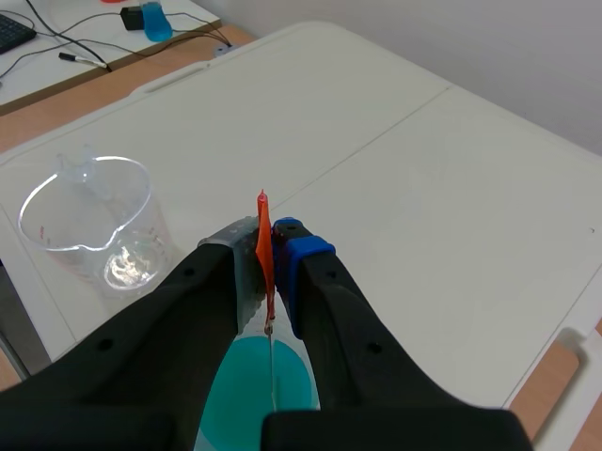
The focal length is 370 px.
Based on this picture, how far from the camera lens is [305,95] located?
0.487 metres

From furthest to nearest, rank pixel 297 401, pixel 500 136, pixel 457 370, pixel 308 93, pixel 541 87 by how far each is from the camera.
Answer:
pixel 541 87 > pixel 308 93 > pixel 500 136 > pixel 457 370 > pixel 297 401

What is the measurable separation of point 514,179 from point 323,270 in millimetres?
389

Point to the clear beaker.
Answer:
[89, 226]

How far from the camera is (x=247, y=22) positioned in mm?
970

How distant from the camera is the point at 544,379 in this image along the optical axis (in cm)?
29.7

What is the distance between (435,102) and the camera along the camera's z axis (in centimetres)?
48.1

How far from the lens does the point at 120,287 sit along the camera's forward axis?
0.305m

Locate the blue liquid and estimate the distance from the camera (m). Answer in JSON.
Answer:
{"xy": [255, 387], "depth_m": 0.262}

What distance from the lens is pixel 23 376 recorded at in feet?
1.563

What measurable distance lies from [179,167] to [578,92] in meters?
0.540

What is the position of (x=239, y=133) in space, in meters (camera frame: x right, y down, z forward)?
(-0.081, -0.107, 0.442)

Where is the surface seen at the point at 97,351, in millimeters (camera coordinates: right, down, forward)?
(-36, 22, 62)

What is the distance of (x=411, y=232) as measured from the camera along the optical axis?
364mm

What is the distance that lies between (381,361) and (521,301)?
320 mm

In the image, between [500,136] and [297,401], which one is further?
[500,136]

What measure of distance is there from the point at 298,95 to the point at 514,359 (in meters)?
0.384

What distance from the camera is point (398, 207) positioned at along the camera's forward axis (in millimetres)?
382

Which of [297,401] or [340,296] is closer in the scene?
[340,296]
